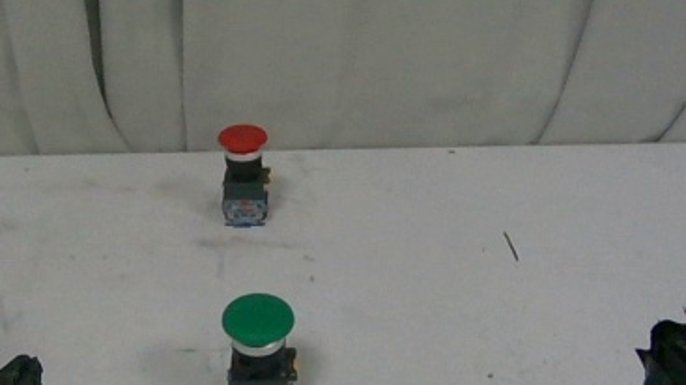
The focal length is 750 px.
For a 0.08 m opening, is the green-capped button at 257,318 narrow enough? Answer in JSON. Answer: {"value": true}
